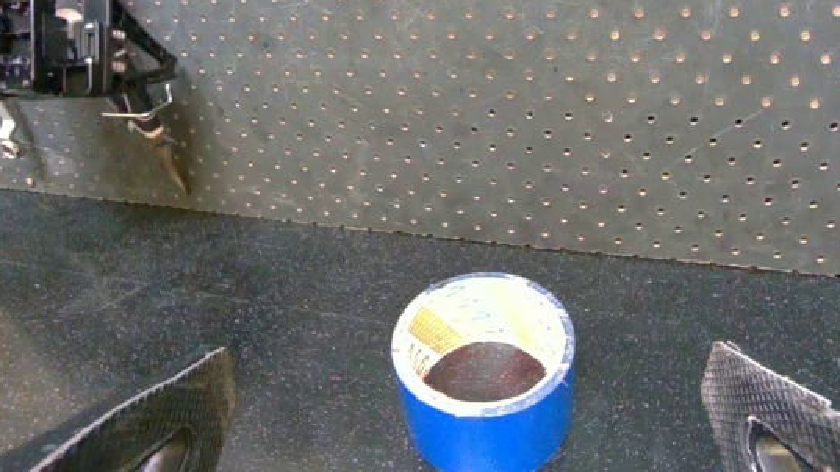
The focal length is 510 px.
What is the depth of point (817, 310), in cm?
31.7
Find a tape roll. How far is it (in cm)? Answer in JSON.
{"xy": [484, 308], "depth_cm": 29.2}
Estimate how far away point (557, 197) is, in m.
0.369
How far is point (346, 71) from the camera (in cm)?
36.9
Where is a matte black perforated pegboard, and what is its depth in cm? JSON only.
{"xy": [676, 89], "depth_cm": 31.6}
